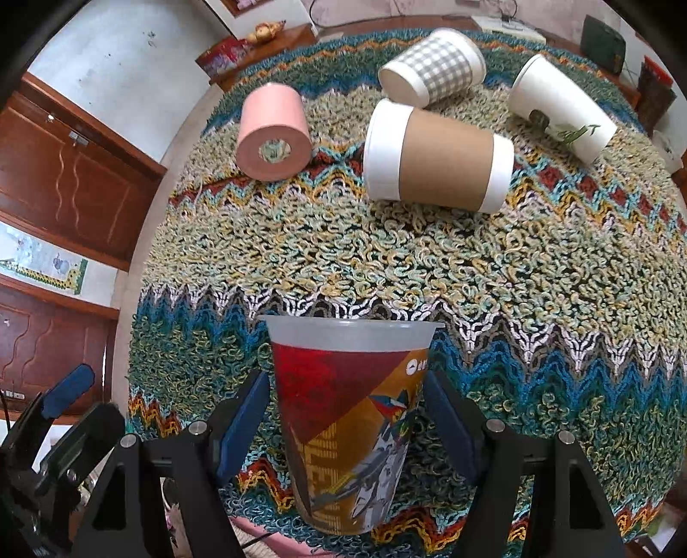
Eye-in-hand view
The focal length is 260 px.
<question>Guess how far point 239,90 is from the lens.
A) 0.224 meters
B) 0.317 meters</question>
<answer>B</answer>
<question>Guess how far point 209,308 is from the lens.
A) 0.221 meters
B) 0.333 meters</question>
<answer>A</answer>
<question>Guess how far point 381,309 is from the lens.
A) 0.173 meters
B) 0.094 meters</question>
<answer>A</answer>
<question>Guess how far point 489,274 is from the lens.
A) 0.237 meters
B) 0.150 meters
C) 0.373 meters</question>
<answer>B</answer>
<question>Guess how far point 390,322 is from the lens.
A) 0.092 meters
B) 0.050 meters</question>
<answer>A</answer>
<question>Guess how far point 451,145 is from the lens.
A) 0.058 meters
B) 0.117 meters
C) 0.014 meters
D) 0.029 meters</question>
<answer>B</answer>
